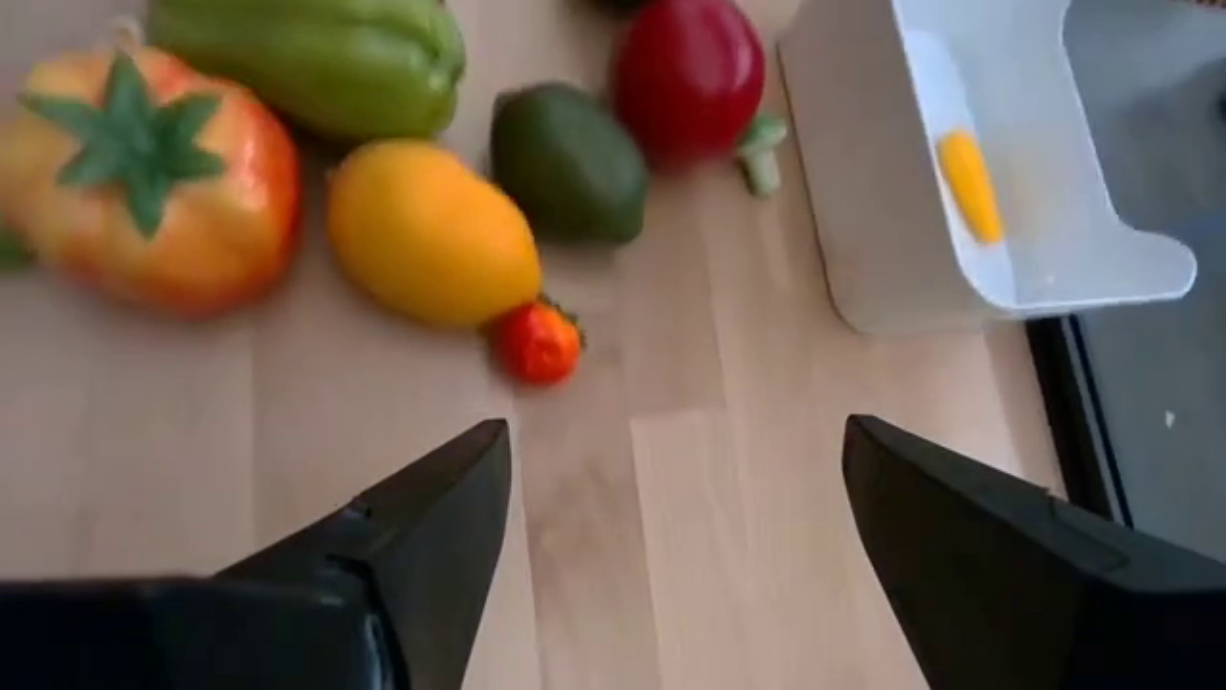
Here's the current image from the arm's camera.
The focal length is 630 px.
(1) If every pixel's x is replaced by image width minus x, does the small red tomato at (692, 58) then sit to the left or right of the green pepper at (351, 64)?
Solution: Left.
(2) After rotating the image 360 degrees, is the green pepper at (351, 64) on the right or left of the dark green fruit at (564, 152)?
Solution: Left.
